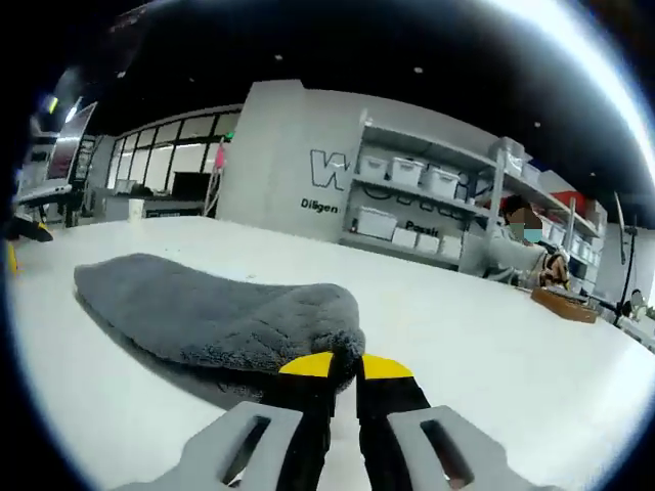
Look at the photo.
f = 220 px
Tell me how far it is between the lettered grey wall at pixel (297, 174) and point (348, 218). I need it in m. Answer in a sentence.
The vector from the lettered grey wall at pixel (297, 174) to point (348, 218) has a length of 0.85 m.

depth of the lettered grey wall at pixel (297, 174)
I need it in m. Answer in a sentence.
From the lens, the lettered grey wall at pixel (297, 174) is about 2.52 m away.

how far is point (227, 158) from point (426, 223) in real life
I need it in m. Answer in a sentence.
Between point (426, 223) and point (227, 158), the distance is 2.69 m.

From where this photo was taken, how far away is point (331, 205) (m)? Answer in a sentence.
The distance between the lens and point (331, 205) is 2.57 m.

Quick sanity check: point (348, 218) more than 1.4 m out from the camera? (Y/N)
Y.

